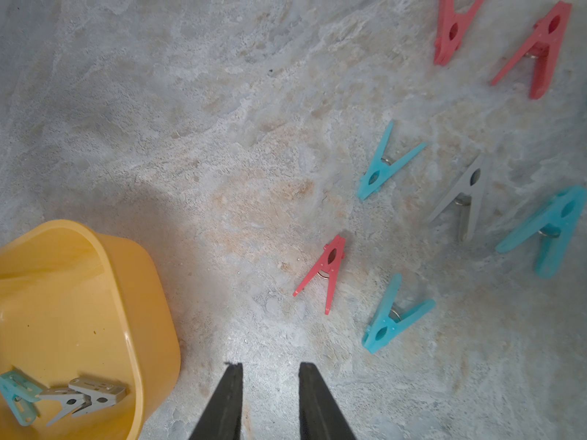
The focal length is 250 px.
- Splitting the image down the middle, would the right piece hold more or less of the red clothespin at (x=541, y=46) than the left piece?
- More.
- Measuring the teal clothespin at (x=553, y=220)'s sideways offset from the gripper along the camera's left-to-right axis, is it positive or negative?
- Positive.
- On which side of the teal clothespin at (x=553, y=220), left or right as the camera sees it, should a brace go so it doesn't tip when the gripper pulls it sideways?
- Left.
